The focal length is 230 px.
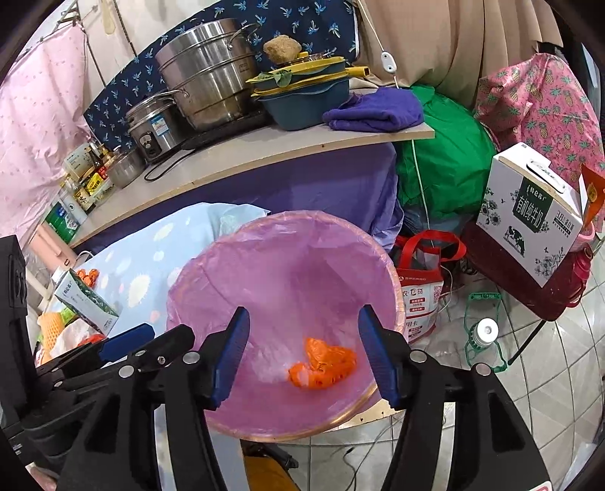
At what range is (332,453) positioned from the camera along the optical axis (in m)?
0.609

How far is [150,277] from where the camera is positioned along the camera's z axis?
12.57 inches

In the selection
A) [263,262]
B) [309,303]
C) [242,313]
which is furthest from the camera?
[309,303]

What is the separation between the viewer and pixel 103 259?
1.383 feet

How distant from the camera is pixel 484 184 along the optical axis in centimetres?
44.5

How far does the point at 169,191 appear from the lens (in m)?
0.459

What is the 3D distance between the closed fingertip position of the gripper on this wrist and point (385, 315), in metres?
0.098

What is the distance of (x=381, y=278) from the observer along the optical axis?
215mm

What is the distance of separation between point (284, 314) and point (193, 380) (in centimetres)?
28.9

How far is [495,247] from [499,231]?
1.88 inches

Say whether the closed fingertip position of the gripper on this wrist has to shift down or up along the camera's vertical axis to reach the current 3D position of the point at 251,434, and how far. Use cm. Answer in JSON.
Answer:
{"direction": "down", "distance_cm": 9.7}

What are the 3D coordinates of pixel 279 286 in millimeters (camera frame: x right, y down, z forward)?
(-36, 47, 340)

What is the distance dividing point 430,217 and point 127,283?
732 mm

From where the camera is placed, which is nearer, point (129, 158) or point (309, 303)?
point (309, 303)

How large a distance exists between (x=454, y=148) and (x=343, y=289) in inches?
17.79

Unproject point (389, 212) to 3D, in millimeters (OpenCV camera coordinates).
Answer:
(232, -111, 601)

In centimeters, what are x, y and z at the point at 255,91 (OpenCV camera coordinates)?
(-11.1, -36.6, 42.8)

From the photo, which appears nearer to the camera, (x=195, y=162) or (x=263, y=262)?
(x=263, y=262)

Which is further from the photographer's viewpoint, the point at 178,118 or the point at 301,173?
the point at 178,118

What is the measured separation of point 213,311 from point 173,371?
8.86 inches

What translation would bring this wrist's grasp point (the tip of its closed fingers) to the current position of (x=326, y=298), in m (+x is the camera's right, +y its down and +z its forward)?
(0.032, 0.029, 0.208)

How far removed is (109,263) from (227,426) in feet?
1.545

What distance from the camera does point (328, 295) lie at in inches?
13.14

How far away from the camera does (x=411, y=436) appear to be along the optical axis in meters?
0.042

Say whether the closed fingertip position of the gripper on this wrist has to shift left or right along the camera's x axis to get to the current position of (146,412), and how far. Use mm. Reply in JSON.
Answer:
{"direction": "left", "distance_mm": 56}

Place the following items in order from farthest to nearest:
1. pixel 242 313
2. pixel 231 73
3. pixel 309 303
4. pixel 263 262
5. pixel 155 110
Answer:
1. pixel 155 110
2. pixel 231 73
3. pixel 309 303
4. pixel 263 262
5. pixel 242 313

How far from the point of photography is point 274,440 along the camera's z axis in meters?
0.128
